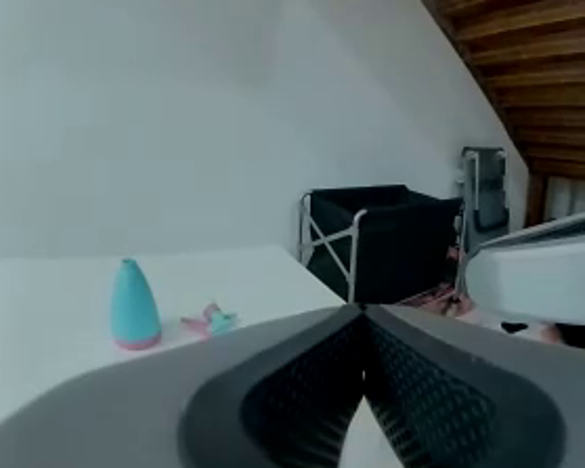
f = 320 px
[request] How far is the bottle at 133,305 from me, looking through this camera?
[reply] About 0.517 m from the camera.
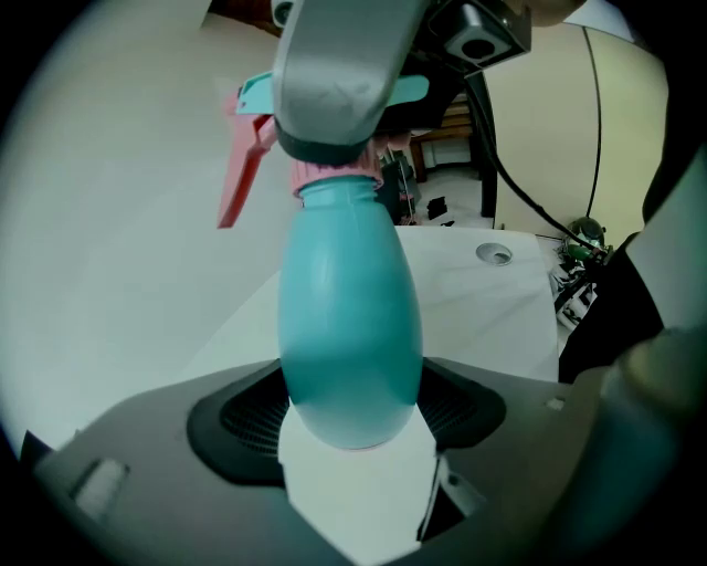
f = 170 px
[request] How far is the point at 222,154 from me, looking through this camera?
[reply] About 0.705 m from the camera.
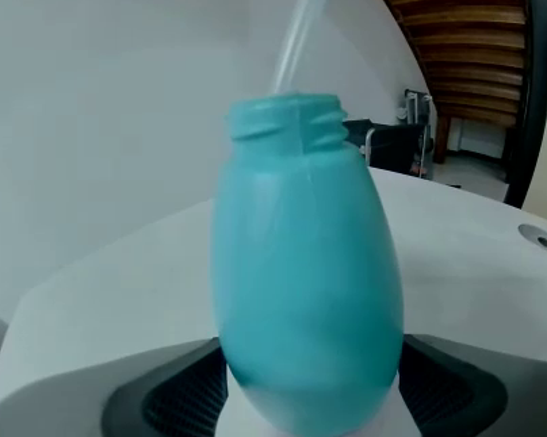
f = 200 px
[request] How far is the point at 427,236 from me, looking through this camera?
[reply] About 0.194 m from the camera.
